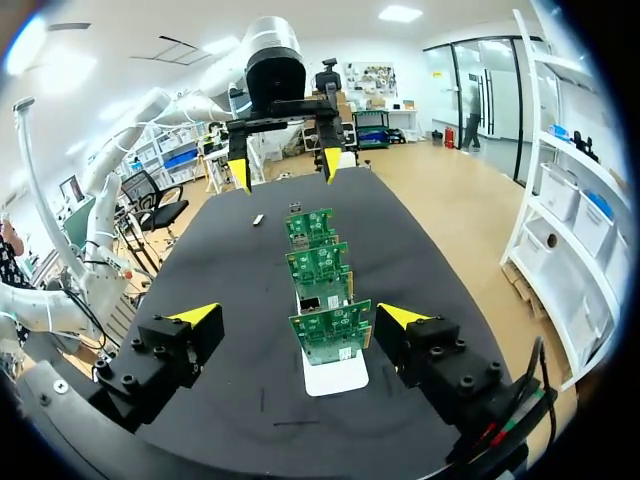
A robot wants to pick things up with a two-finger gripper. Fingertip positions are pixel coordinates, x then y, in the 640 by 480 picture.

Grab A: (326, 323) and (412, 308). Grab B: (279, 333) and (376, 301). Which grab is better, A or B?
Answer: B

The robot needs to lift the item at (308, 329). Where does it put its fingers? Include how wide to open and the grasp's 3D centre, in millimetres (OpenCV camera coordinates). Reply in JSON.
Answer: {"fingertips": [[284, 324], [379, 313]], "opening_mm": 83, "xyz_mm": [20, 73, 168]}

